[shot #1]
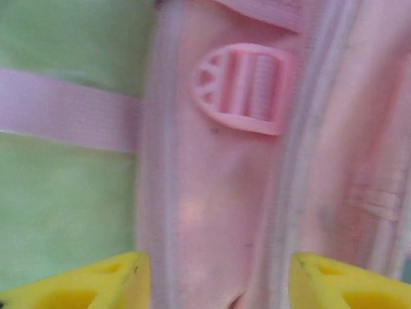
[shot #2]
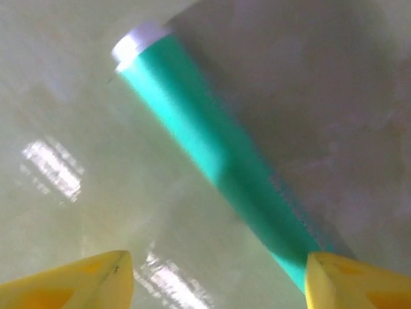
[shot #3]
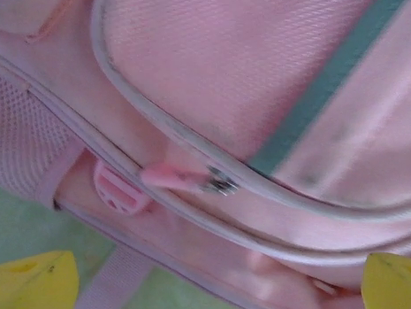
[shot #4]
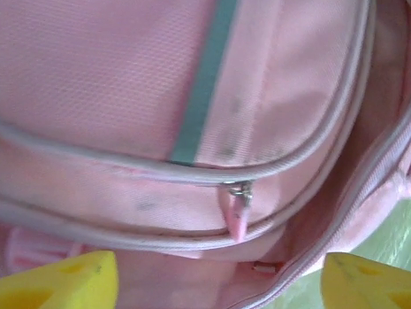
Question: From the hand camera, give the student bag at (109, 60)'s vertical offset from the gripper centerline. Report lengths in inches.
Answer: up 1.3

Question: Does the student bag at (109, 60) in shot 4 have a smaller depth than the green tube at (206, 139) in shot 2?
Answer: no

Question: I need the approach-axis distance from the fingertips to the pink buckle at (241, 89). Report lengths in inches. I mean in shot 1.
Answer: 2.6

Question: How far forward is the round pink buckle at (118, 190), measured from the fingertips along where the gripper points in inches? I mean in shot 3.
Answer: 2.8

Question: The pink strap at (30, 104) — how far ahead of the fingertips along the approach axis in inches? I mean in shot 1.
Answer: 2.2

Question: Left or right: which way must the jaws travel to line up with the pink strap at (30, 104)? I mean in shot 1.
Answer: left

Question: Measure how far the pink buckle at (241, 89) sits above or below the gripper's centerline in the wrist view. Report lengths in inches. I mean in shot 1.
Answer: up 0.8

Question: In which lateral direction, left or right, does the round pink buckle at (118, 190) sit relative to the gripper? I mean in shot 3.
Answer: left

